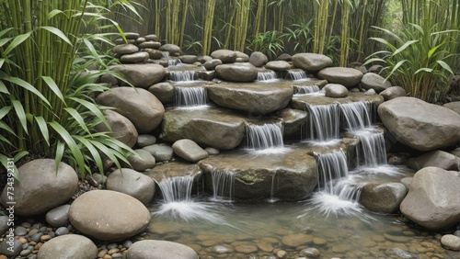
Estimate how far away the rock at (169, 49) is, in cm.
623.0
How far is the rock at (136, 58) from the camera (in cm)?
462.5
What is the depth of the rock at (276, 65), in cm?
564.1
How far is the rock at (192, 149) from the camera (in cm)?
356.4
